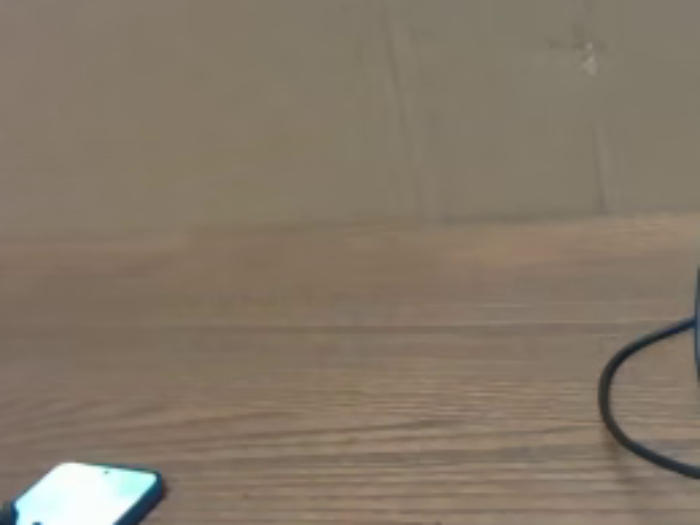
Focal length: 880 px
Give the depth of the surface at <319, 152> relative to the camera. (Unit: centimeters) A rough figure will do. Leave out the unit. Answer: 73
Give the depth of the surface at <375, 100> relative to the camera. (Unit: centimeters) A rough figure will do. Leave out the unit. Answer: 68
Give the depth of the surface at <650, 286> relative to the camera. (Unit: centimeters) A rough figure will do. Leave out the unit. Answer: 51
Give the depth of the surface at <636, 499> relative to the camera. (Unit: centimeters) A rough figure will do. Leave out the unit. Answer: 36
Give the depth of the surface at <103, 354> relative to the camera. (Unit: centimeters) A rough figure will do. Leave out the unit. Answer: 63
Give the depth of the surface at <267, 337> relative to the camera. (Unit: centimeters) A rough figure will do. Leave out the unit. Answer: 59
